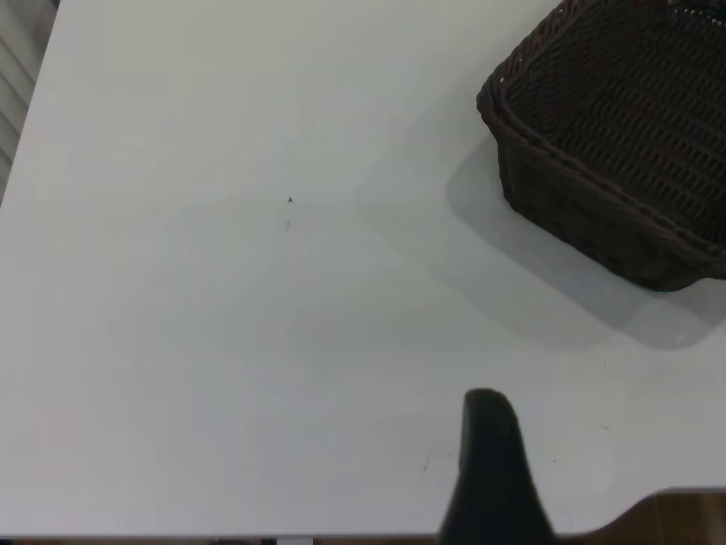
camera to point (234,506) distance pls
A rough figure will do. 45 cm or so.
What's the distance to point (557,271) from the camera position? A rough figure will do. 51 cm, roughly.
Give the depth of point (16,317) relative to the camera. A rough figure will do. Roughly 52 cm.
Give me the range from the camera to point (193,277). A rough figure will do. Its depth is about 53 cm.
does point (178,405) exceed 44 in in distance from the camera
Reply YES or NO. NO
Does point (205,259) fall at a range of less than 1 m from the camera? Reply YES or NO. YES
